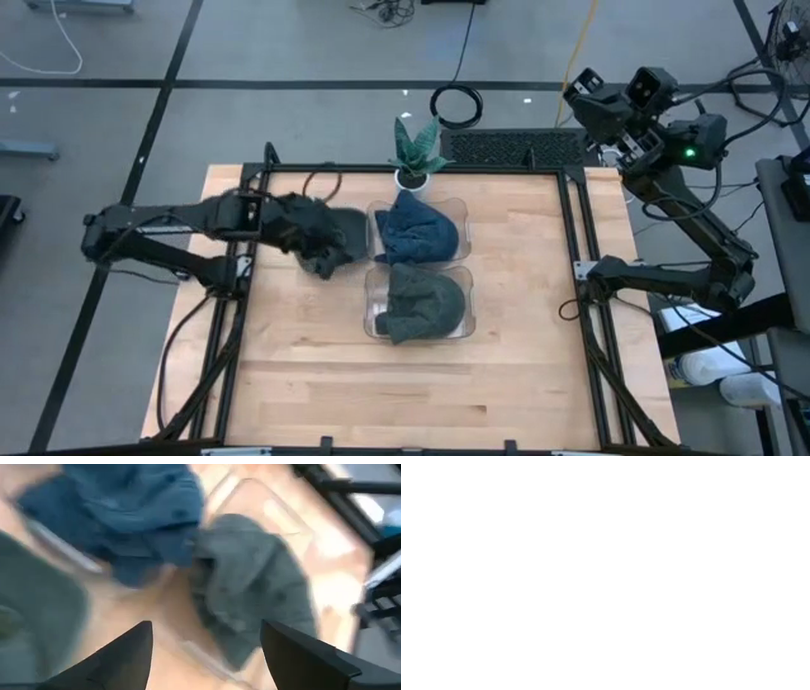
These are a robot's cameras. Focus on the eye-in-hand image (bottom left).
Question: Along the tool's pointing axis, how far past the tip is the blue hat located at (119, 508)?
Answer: 15 cm.

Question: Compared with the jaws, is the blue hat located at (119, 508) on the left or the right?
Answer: Left.

